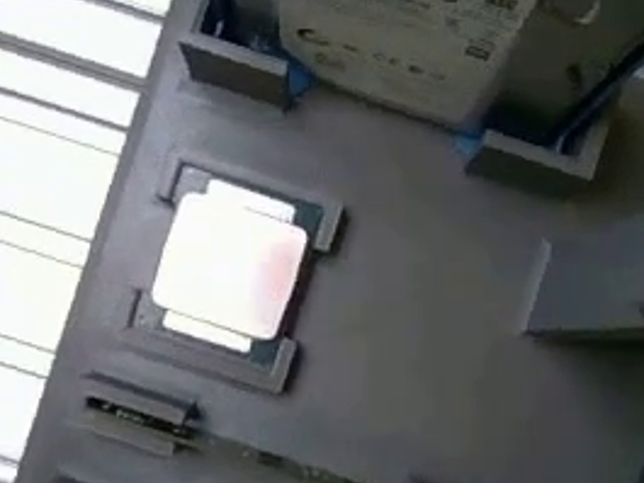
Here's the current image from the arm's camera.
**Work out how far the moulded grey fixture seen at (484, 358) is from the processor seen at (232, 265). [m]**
It's about 0.088 m.

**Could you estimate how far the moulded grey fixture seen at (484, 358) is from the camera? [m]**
It's about 0.314 m away.

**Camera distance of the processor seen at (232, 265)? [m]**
Close to 0.303 m.

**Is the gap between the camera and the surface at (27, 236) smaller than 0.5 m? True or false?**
true

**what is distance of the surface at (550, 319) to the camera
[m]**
Roughly 0.289 m.

